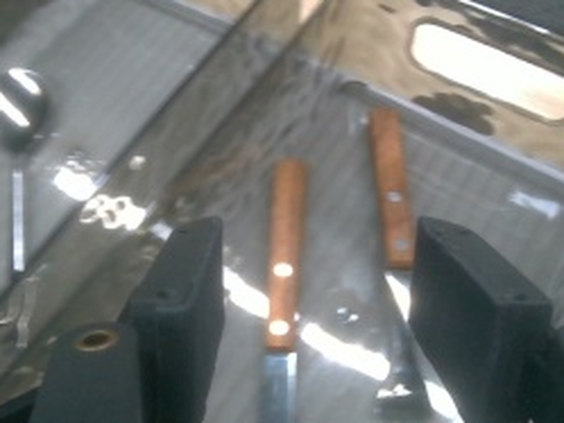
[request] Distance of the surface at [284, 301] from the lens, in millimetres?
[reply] around 224 millimetres
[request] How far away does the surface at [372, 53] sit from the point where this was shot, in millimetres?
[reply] around 275 millimetres
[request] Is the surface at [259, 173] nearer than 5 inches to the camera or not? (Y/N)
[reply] N
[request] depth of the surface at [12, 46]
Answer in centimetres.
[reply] around 30.6 centimetres
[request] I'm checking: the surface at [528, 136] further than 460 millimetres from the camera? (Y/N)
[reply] N
